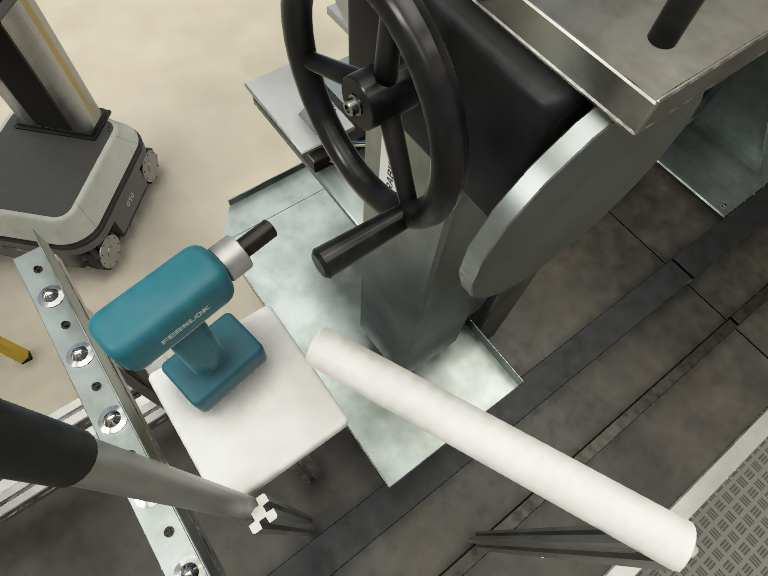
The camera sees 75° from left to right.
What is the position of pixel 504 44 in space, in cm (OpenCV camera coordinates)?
(7.2, -14.6, 29.9)

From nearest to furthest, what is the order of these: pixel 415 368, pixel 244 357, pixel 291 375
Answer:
pixel 244 357, pixel 291 375, pixel 415 368

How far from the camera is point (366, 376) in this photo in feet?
1.57

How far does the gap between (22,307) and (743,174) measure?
7.666 ft

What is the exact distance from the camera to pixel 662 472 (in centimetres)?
121.8

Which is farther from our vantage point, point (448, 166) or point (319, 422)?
point (319, 422)

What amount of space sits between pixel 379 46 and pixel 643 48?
0.519ft

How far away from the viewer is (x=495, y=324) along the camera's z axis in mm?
1226

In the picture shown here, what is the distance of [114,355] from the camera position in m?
0.42

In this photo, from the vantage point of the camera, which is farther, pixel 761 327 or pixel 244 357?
pixel 761 327

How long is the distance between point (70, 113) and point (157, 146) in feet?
1.31

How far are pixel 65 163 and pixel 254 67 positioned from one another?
88.5 centimetres

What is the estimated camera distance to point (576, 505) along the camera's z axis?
0.43 meters

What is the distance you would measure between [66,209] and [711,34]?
1559 mm

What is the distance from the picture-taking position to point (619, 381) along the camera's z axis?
1317mm

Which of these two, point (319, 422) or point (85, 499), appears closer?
point (319, 422)

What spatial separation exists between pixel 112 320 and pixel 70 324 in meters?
0.32

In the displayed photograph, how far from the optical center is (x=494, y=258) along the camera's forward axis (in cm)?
34.5

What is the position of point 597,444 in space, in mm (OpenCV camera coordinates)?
(523, 383, 1220)

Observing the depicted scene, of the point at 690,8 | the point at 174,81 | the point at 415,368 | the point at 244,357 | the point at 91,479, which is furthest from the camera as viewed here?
the point at 174,81

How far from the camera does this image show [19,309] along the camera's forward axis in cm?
152.7

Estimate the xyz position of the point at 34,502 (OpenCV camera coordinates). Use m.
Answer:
(-0.728, 0.447, 1.037)

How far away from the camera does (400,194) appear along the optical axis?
38.1 cm
